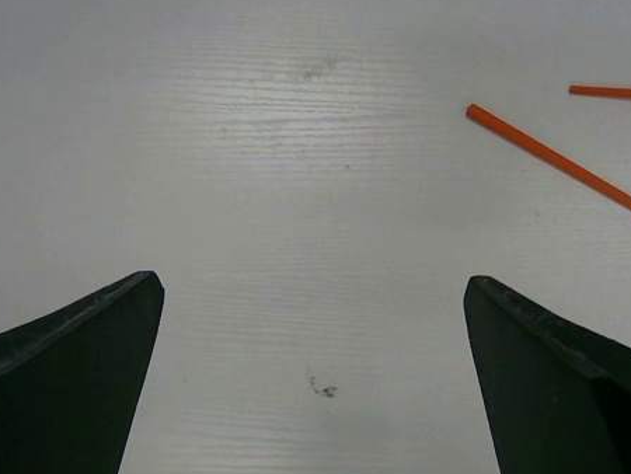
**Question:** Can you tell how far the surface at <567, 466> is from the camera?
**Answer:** Approx. 0.087 meters

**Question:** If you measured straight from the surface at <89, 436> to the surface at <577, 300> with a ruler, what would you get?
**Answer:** Approx. 0.274 meters

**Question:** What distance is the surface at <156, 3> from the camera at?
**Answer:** Approx. 0.333 meters

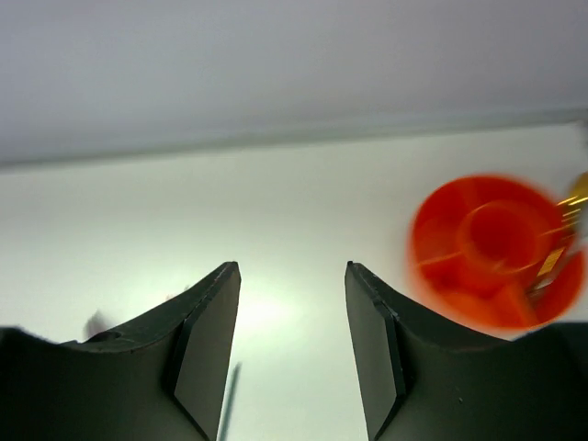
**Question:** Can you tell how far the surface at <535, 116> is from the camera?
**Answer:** Approx. 0.467 meters

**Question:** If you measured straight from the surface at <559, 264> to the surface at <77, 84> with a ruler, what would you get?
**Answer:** Approx. 0.587 meters

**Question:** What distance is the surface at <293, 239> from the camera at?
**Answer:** Approx. 0.456 meters

